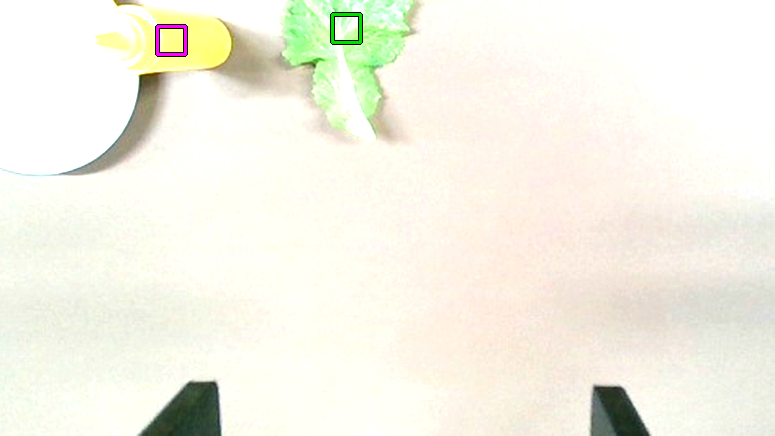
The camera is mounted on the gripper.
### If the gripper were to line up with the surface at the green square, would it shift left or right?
Left

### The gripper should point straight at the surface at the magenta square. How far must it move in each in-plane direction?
Left 19.4 centimeters, up 11.9 centimeters

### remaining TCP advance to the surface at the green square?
41.1 centimeters

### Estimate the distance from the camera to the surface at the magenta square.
46.5 centimeters

